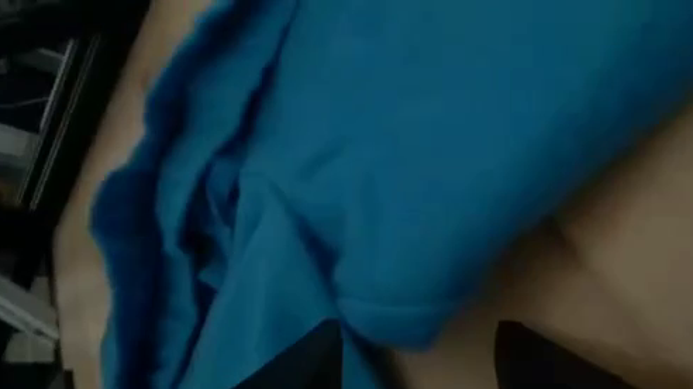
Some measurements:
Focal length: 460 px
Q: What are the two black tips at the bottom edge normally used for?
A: They are used to grasp and hold things.
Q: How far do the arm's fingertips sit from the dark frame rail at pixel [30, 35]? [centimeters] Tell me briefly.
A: 34.9cm in a straight line.
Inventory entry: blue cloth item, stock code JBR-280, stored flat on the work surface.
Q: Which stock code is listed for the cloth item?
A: The stock code is JBR-280.
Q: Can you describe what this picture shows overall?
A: A rumpled piece of blue cloth lies across a tan surface in dim light. Two black gripper tips reach in from the bottom edge, and a dark frame with some grey bars is visible on the left. The picture is rather blurry.
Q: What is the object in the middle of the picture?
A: It is a piece of blue cloth with folds in it.
